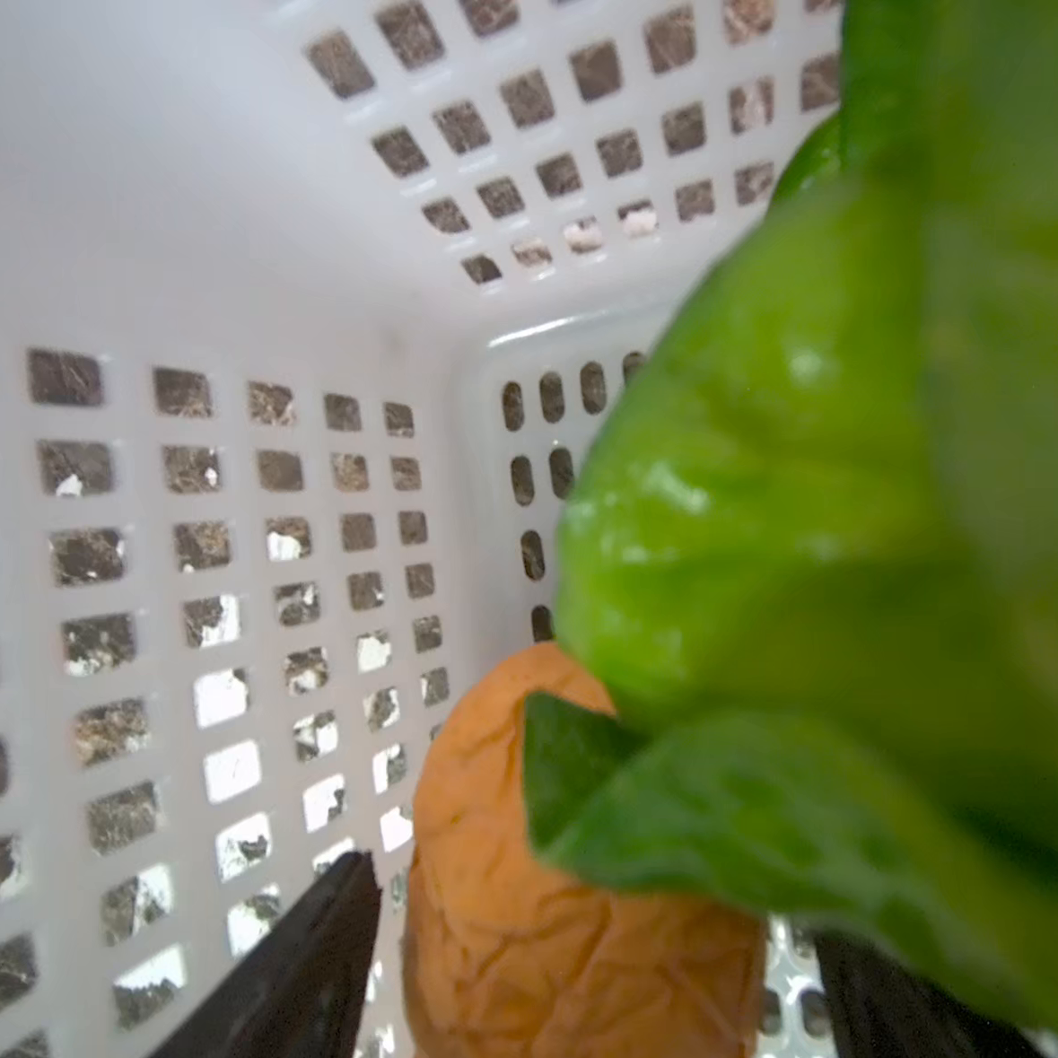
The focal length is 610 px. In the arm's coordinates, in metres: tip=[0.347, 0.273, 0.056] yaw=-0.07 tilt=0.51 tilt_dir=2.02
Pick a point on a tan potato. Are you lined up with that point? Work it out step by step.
Tan potato: at (524, 962)
Going straight down, the gripper lands at: (582, 885)
Gap right in the image ≈ 0.001 m
Gap up in the image ≈ 0.008 m, ignoring height (the point only appears below the landing spot because of the viewpoint)
Image right, in the arm's axes = (cos(yaw), sin(yaw)) = (cos(-0.07), sin(-0.07)) = (0.998, -0.070)
Image up, in the arm's axes = (-sin(yaw), cos(yaw)) = (0.070, 0.998)
Move = gap right × image right + gap up × image up = 0.001 × (0.998, -0.070) + 0.008 × (0.070, 0.998) = (0.002, 0.008) m
Target = tip + move = (0.347, 0.273) + (0.002, 0.008) = (0.349, 0.281) m
Length of the move = √(0.002² + 0.008²) = 0.008 m
Lined up (within 0.02 m)? 0.008 < 0.02, so yes
